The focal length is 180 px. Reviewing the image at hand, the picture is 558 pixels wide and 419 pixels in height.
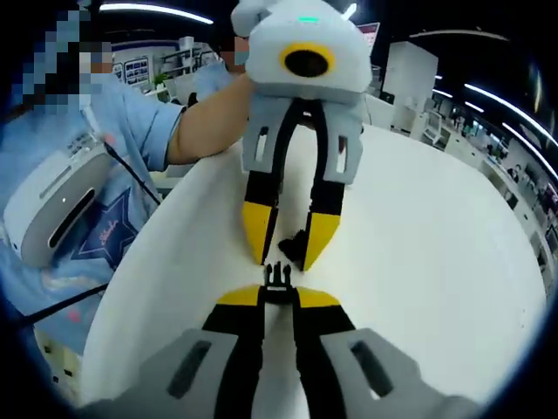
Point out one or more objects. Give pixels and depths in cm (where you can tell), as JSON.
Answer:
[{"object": "round white table", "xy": [435, 262]}, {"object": "black buckle", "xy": [276, 277], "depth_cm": 12.8}]

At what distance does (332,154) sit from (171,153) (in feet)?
0.807

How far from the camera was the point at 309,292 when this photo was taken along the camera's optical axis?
0.095 metres

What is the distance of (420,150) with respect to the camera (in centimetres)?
41.9

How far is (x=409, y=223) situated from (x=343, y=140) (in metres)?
0.160

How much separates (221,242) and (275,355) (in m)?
0.104

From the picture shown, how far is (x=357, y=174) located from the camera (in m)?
0.259

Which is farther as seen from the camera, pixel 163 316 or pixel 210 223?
pixel 210 223

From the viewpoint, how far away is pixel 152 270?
12.4 cm

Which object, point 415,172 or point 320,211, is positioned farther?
point 415,172

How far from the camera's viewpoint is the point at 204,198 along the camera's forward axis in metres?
0.196

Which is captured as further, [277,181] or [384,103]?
[384,103]

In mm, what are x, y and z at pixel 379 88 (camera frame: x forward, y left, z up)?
(3606, -2716, 3182)

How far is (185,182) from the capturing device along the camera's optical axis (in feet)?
0.713

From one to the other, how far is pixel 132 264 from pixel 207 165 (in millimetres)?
174

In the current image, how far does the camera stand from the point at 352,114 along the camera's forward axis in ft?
0.310

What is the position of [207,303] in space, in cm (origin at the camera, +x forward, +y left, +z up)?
(11.2, 5.1, -6.9)

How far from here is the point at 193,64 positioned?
2965 mm
